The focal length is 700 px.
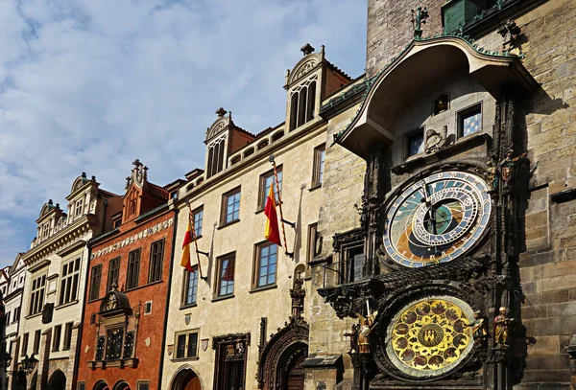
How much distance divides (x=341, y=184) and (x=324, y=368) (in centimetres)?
442

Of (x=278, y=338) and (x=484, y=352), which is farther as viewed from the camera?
(x=278, y=338)

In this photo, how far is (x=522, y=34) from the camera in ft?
45.4

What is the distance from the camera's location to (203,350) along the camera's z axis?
23.4 meters

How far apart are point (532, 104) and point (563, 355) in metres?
4.78

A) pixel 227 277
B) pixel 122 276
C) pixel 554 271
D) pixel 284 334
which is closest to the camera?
pixel 554 271

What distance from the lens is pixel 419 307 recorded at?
525 inches

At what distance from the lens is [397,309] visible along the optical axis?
45.1 ft

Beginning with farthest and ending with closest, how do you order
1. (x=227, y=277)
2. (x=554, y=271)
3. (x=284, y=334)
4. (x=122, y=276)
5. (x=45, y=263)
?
1. (x=45, y=263)
2. (x=122, y=276)
3. (x=227, y=277)
4. (x=284, y=334)
5. (x=554, y=271)

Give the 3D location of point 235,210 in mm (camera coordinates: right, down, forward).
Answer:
(-1833, 538, 24391)

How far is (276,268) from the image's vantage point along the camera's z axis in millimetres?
20875

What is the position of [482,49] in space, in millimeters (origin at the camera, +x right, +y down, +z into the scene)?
(3947, -2962, 14133)

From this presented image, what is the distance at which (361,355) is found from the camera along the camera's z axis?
13961mm

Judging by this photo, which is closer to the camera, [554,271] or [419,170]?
[554,271]

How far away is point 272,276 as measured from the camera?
2122 centimetres

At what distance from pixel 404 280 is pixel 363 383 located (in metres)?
2.24

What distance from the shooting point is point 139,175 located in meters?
33.4

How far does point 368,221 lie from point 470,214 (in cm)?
269

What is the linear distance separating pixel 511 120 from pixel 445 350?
4.47m

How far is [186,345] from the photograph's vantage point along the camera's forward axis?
967 inches

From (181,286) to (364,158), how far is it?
1207 cm

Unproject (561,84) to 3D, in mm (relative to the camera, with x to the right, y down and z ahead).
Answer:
(5002, -2022, 12750)

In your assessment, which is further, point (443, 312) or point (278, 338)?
point (278, 338)
